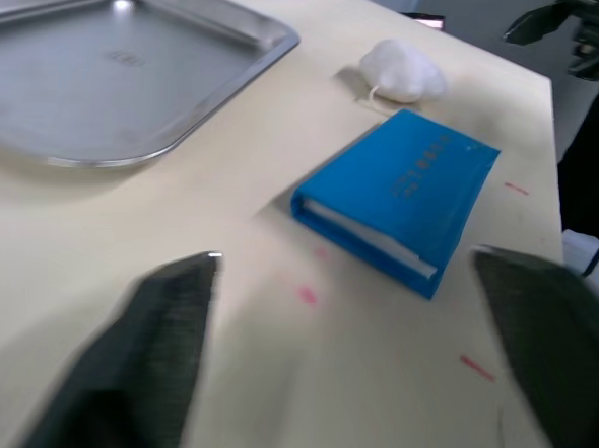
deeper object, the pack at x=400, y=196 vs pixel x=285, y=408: pack at x=400, y=196
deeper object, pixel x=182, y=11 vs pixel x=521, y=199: pixel x=182, y=11
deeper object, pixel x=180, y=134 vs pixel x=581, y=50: pixel x=581, y=50
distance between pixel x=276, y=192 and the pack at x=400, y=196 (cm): 7.1
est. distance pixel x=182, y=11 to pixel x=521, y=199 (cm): 38.5
